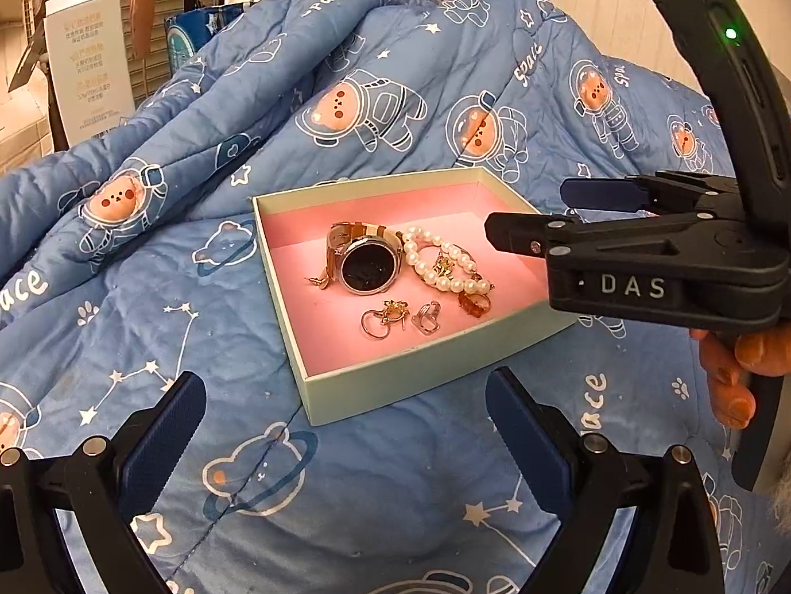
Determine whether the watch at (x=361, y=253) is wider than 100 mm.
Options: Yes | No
No
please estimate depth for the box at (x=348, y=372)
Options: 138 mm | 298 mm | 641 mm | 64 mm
138 mm
